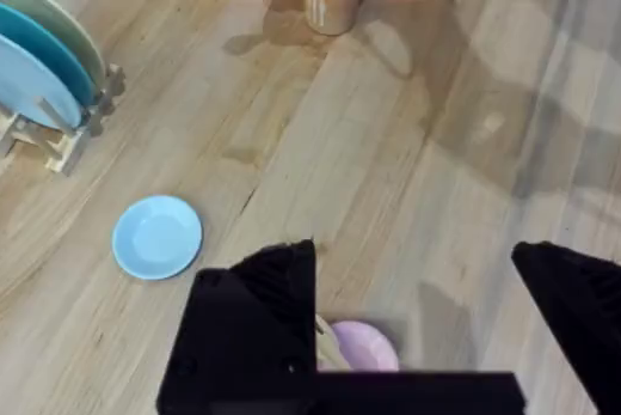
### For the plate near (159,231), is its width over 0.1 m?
No

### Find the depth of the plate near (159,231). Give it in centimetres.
40.2

